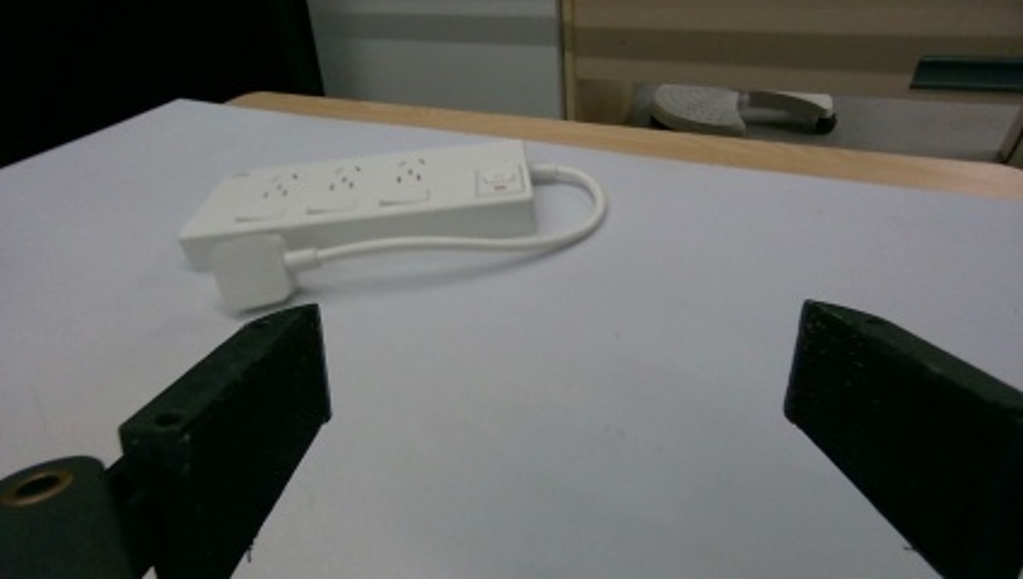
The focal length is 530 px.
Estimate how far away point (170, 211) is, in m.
0.39
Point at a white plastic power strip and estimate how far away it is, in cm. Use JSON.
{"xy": [452, 191], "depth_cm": 31.4}
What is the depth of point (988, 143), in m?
1.62
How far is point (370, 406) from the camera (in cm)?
22.2
